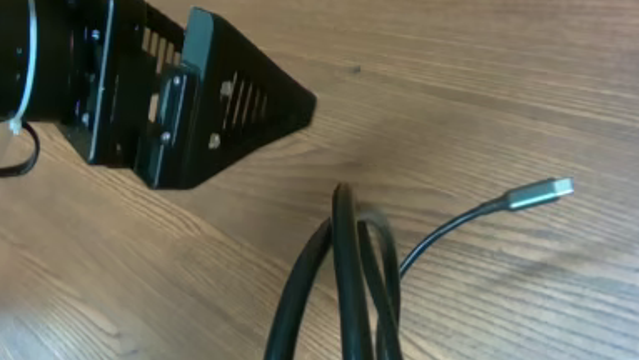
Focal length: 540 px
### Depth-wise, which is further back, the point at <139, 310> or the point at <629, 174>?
point at <139, 310>

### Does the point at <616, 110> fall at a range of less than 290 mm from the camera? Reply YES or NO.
NO

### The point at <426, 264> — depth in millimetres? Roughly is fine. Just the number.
460

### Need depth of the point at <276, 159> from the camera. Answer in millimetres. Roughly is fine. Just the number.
581

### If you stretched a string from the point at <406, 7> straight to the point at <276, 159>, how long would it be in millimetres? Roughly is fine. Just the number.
202

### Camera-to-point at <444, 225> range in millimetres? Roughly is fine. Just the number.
462

